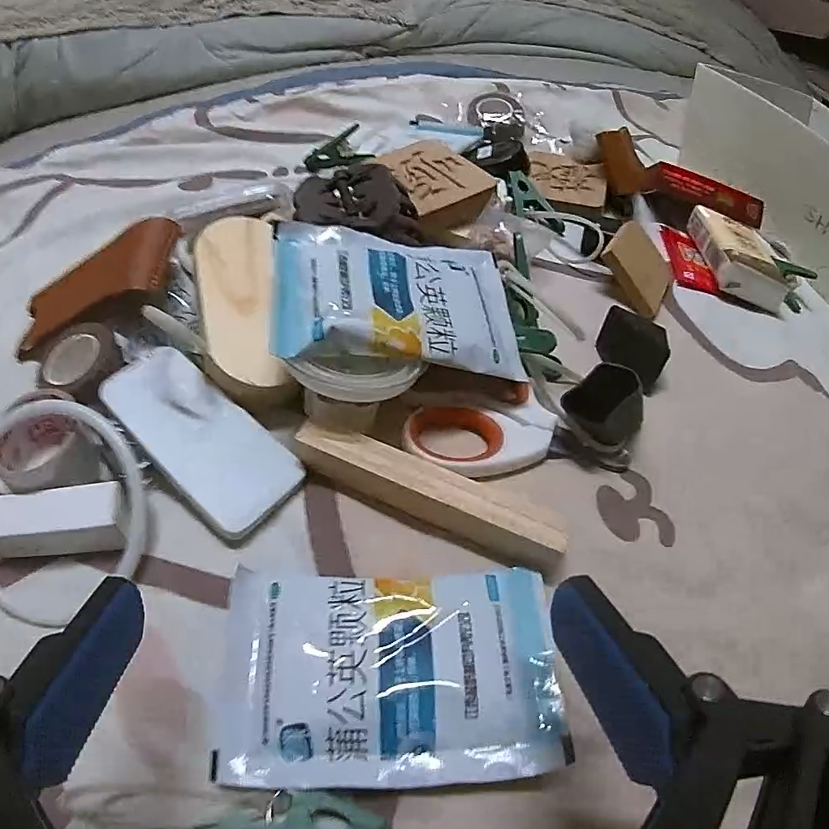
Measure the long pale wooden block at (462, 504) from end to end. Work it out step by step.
Real span ≈ 9.5 cm
Endpoints: (298, 433), (565, 549)
Apparent span = √((565 - 298)² + (549 - 433)²) = 291 px
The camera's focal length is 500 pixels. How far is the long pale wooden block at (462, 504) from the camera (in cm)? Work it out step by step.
Depth = focal length · real span / apparent span = 500 · 9.5 / 291 = 16.3 cm
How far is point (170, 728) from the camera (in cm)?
12.7
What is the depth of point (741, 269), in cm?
20.8
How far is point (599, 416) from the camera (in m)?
0.160
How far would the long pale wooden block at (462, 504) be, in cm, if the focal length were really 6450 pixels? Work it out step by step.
Depth = focal length · real span / apparent span = 6450 · 9.5 / 291 = 210.6 cm
